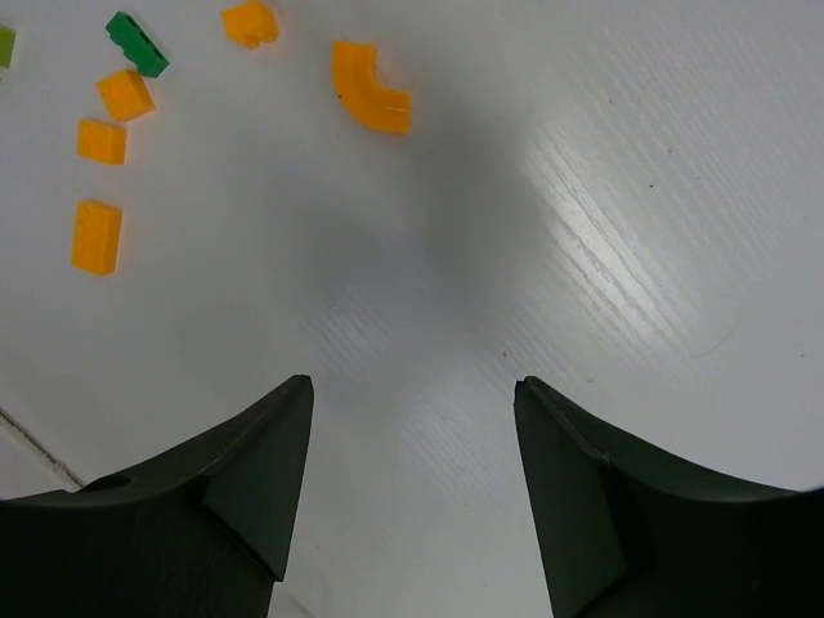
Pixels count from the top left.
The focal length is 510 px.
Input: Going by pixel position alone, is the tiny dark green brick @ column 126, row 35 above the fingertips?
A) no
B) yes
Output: B) yes
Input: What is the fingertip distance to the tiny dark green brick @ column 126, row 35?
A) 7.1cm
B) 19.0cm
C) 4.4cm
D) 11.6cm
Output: B) 19.0cm
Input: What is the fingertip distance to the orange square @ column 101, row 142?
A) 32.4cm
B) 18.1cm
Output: B) 18.1cm
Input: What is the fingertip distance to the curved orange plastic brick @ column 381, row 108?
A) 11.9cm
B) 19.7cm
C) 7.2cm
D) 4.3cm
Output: A) 11.9cm
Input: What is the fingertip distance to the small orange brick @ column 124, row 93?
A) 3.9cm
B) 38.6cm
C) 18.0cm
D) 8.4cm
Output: C) 18.0cm
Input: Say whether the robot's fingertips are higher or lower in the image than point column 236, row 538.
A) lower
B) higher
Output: B) higher
